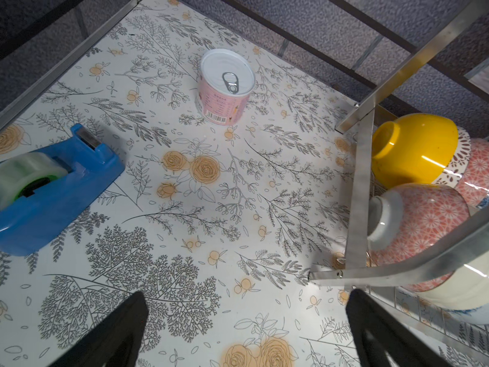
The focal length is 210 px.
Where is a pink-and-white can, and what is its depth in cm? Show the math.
Location: (224, 89)
Edge pixels: (199, 77), (248, 97)
Span in pixels = sqrt((248 - 199)^2 + (97 - 77)^2) = 53 px
True span ≈ 6.5 cm
Depth = focal length * true span / span in pixels = 210 * 6.5 / 53 = 25.8 cm
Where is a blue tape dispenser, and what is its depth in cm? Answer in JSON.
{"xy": [31, 190], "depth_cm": 16.7}
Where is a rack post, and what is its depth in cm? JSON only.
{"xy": [358, 196], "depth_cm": 26.5}
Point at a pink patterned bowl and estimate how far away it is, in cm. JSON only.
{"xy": [421, 219], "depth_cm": 19.6}
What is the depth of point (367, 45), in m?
0.397
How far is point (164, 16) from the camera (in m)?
0.357
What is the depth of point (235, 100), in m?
0.267
